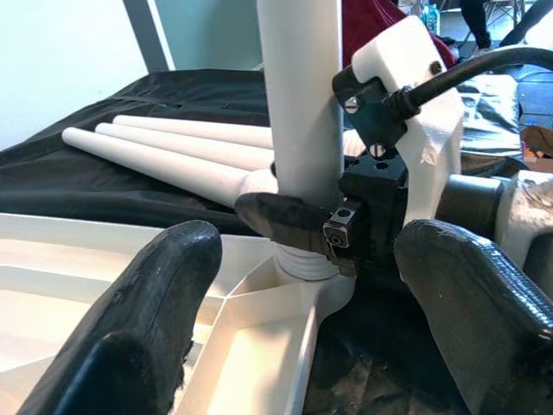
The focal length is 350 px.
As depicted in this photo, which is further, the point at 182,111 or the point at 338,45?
the point at 182,111

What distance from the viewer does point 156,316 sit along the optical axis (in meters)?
0.06

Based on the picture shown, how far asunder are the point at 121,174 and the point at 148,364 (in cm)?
41.8

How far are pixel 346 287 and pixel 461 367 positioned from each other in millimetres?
143

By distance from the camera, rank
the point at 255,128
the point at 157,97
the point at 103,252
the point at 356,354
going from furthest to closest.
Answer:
the point at 157,97, the point at 255,128, the point at 103,252, the point at 356,354

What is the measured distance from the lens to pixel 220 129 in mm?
391

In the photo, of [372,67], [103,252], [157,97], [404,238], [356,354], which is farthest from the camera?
[157,97]

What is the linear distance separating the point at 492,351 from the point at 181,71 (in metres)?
0.87

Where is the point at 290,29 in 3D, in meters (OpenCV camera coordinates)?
(0.004, -0.077, 0.150)

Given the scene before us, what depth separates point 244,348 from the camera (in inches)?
7.69

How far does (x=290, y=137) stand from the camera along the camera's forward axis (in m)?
0.18

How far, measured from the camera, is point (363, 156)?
177 mm

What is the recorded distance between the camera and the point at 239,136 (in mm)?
375

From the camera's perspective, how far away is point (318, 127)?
0.564 feet

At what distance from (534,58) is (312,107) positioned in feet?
0.28

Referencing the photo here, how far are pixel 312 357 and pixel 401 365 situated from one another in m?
0.05

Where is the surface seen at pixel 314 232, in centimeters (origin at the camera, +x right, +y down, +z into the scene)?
(1.7, 1.2, 17.6)

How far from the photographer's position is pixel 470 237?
0.254 feet

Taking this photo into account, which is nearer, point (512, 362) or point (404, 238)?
point (512, 362)

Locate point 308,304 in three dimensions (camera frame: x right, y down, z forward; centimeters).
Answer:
(1.7, 5.7, 20.5)

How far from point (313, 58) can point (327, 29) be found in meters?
0.01

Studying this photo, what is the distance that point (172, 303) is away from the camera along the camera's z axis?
7.0 cm

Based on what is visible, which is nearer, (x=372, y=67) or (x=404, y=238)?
(x=404, y=238)
